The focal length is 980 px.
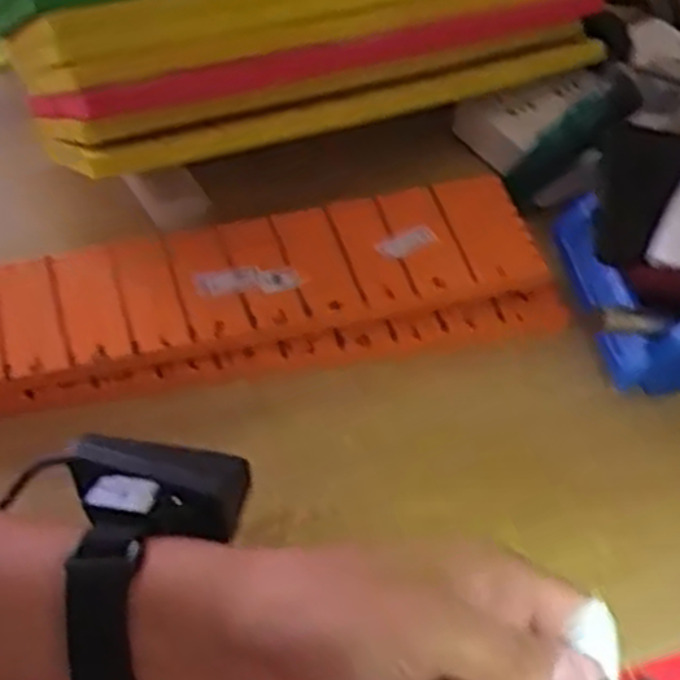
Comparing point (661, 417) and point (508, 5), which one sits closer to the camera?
point (661, 417)

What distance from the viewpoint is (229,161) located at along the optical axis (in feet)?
1.77

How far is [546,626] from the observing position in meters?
0.32

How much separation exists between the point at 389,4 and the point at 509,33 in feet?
0.27

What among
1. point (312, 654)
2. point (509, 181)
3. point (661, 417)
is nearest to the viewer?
point (312, 654)

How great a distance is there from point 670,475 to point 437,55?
289 mm

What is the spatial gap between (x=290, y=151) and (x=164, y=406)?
6.33 inches

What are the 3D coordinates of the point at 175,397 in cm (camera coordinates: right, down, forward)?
(-8.6, 3.0, 51.5)

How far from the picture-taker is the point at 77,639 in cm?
35.5

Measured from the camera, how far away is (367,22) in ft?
1.94

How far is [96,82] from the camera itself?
1.748 ft

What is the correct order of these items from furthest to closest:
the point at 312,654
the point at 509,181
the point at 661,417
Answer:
the point at 509,181
the point at 661,417
the point at 312,654

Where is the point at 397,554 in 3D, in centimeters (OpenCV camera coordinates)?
(1.9, 7.1, 32.4)

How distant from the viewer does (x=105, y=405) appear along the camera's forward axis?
51.0 cm

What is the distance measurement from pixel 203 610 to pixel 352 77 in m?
0.35

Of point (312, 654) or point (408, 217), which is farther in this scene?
point (408, 217)

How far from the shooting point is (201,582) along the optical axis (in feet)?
1.11

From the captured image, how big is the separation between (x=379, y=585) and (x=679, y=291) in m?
0.25

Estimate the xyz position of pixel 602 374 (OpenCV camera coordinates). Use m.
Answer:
(0.143, 0.019, 0.534)

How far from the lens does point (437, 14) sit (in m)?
0.63

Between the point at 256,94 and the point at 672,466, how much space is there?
0.989ft

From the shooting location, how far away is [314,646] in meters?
0.31

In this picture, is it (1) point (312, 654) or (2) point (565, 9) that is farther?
(2) point (565, 9)
